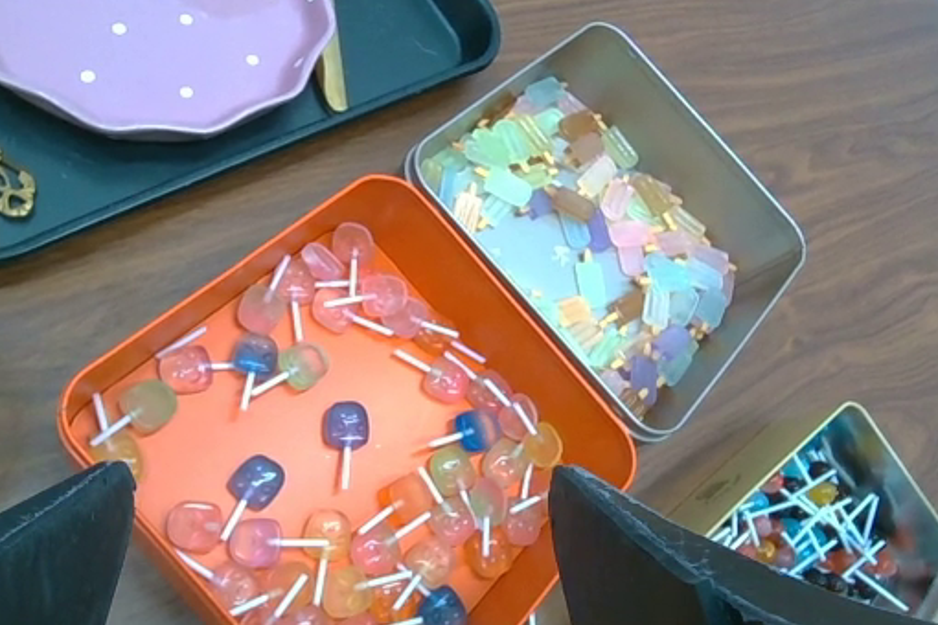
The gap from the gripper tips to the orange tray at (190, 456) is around eighteen centimetres.
